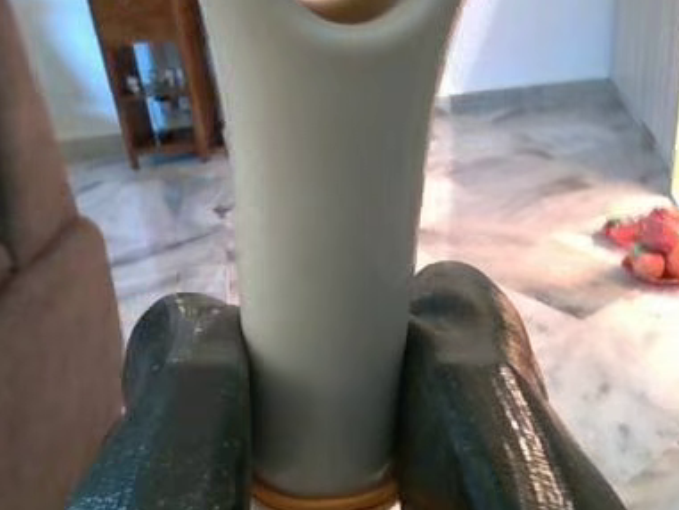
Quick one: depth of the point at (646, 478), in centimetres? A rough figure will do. Looks like 109 centimetres.
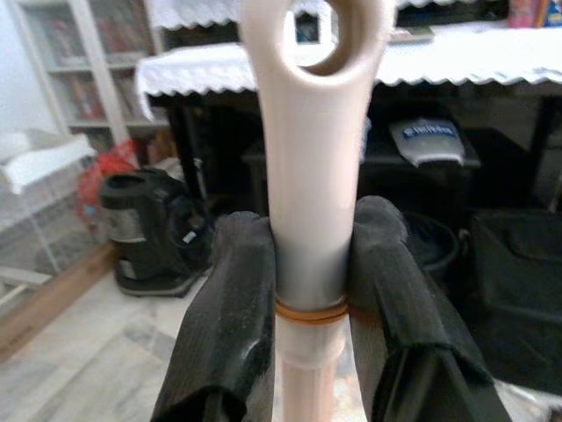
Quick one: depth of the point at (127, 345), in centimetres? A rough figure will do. Looks like 105 centimetres.
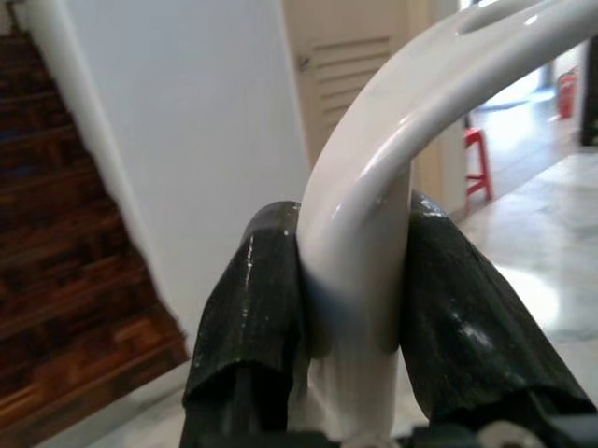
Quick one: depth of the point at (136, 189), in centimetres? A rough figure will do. Looks like 98 centimetres.
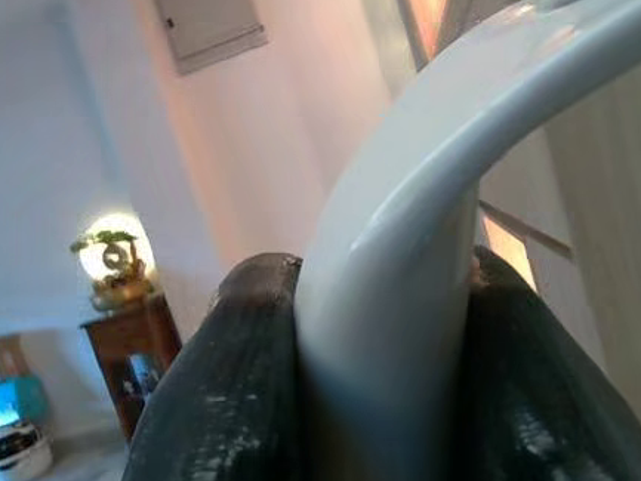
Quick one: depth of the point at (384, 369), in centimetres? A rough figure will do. Looks like 6 centimetres.
